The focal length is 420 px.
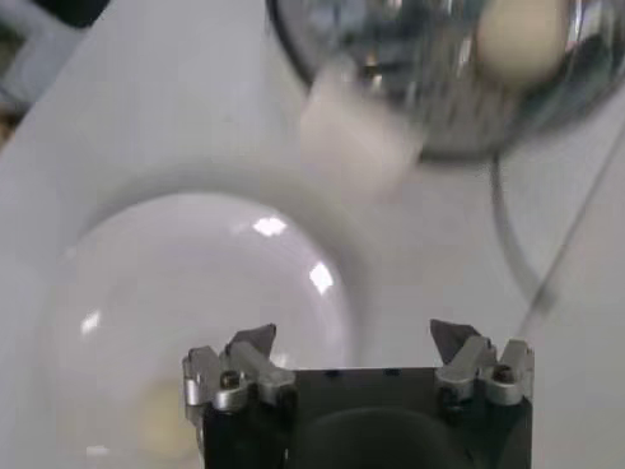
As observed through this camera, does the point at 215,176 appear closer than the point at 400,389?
No

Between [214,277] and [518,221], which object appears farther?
[518,221]

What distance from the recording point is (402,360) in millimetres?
485

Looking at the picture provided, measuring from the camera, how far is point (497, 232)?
0.51 meters

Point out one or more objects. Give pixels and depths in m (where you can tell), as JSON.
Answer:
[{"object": "plate", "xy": [187, 293], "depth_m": 0.448}, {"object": "power cord", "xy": [514, 241]}, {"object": "steamer", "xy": [570, 88]}]

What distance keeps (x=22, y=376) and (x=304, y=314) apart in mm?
279

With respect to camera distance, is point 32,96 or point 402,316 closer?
point 402,316

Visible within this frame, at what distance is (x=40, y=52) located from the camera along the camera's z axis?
911 millimetres

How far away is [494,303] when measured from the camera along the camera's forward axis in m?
0.50

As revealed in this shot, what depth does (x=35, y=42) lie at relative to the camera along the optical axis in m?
0.91

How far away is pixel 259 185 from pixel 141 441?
287 mm

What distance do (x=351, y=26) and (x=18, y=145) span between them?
0.34 metres

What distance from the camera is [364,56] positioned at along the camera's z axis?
0.34m

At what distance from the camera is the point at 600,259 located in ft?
1.74

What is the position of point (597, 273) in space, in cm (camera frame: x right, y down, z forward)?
(37.8, 5.1, 52.8)

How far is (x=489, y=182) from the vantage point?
0.51 metres

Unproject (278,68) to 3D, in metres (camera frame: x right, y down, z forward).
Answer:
(-0.037, -0.184, 0.473)

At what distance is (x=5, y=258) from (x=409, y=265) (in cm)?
41.3
